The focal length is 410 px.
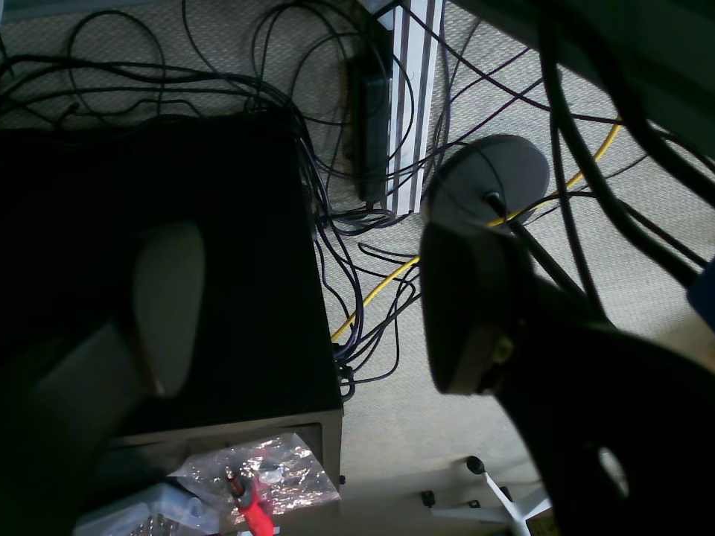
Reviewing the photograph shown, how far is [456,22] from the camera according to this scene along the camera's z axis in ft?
2.11

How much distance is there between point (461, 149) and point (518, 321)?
0.74 metres

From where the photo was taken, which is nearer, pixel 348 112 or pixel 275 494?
pixel 275 494

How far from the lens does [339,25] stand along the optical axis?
60.4 cm

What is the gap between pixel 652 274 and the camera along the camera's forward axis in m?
1.08

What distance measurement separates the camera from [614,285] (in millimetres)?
1082

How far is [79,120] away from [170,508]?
1.962 feet

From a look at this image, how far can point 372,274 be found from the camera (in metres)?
0.91

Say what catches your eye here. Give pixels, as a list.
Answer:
- black box (84,260)

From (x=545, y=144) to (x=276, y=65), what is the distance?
1.693ft

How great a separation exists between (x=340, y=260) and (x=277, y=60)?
0.39 metres

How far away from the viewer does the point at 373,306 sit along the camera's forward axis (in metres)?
0.97

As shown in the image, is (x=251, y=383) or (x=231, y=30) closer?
(x=251, y=383)

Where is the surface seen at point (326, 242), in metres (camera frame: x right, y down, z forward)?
(-0.066, -0.053, 0.835)

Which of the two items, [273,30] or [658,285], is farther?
[658,285]

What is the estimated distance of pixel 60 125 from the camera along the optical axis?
1.973 ft

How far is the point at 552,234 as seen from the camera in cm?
93.0

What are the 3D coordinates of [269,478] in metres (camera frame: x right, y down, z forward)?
(-0.067, 0.160, 0.300)
